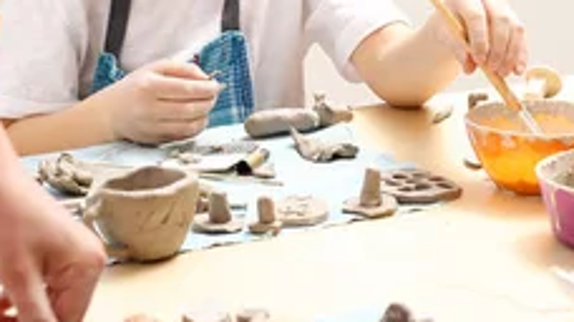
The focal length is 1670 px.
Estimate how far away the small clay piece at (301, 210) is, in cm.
131.2
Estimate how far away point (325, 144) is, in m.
1.481
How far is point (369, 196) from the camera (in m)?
1.327
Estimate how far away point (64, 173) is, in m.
1.410
